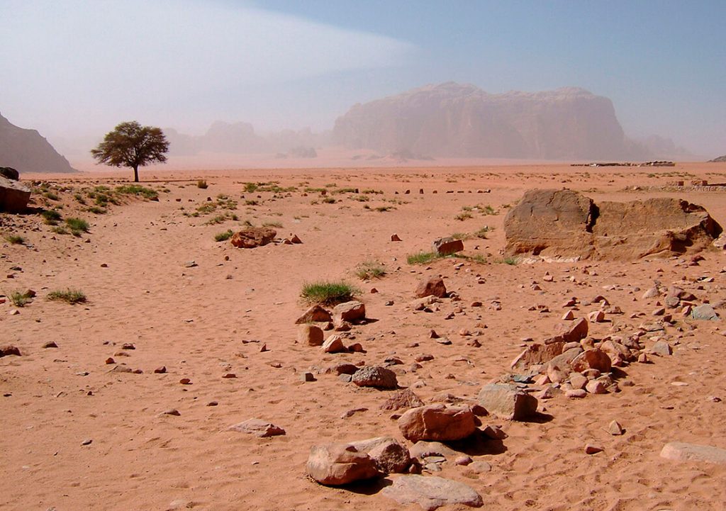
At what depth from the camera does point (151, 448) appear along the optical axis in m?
4.67

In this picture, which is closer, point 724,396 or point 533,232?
point 724,396

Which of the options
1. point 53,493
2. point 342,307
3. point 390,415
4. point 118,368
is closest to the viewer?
point 53,493

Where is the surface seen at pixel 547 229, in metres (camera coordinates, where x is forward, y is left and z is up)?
(13.52, -4.08, 0.56)

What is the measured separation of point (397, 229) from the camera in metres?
19.6

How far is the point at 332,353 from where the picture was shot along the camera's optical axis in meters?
7.50

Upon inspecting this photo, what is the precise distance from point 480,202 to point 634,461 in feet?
81.3

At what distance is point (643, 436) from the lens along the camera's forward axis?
4680 millimetres

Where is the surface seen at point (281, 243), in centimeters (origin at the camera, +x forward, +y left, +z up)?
(1670, 223, 33)

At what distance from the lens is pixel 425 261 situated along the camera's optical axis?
1316 cm

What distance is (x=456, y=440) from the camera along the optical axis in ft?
15.1

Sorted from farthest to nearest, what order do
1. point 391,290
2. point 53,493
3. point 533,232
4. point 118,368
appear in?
point 533,232, point 391,290, point 118,368, point 53,493

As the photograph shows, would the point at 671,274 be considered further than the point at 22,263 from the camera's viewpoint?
No

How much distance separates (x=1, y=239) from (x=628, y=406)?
1574 cm

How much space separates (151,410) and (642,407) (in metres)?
4.33

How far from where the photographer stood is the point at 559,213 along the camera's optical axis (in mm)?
13695

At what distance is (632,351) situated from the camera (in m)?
6.55

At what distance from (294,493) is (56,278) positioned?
1114cm

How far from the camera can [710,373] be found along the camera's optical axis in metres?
5.91

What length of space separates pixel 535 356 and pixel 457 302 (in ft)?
10.6

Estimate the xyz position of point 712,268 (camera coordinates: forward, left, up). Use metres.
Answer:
(10.78, -6.16, -0.22)

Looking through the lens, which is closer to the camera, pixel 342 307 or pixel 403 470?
pixel 403 470

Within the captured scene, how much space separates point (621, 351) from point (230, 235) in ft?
41.8
